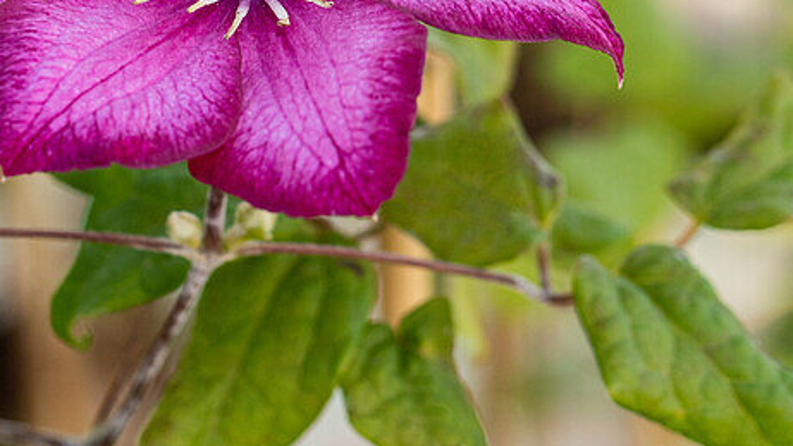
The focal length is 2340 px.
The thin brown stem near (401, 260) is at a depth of 0.403 m.
